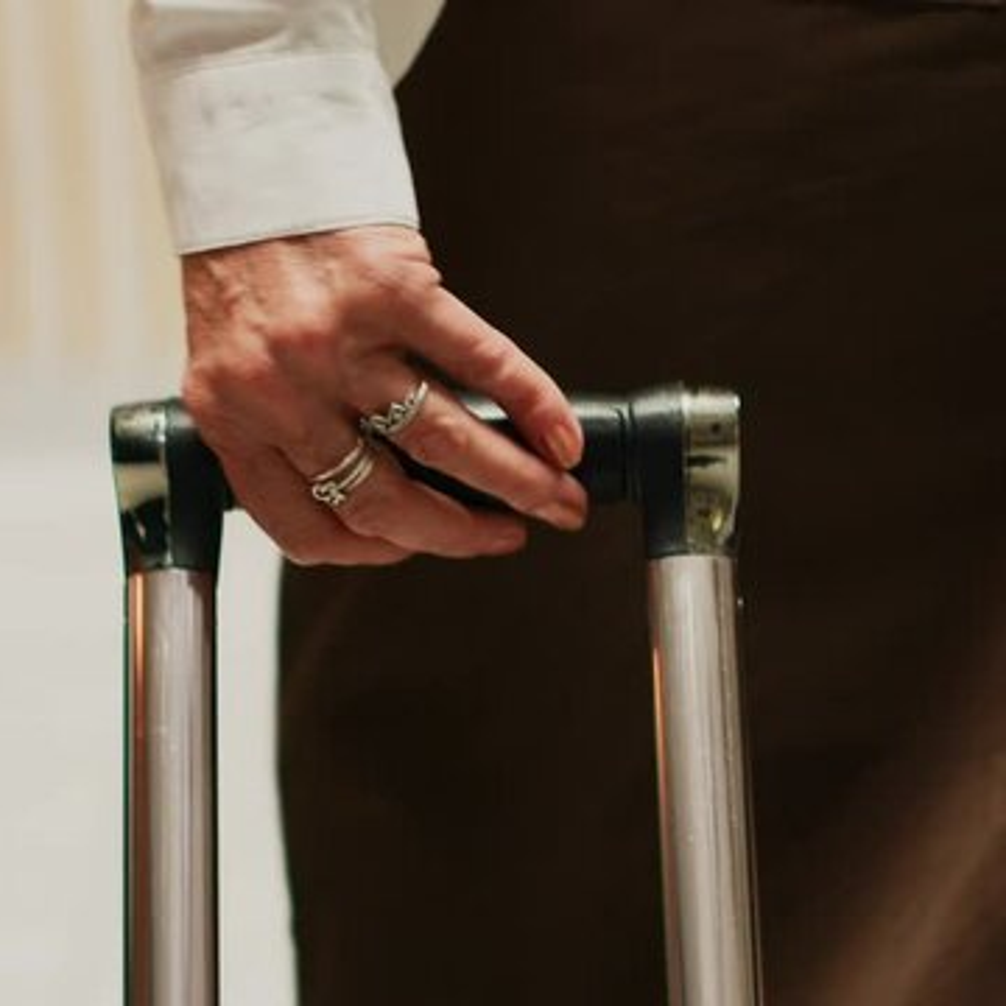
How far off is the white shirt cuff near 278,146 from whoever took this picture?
116.9 cm

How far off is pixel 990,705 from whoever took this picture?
126.0 cm

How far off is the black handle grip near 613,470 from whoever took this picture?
113.7 cm

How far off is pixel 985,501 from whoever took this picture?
126.6 cm

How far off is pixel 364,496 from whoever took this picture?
115.0 cm

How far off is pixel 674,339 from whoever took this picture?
128.4 cm

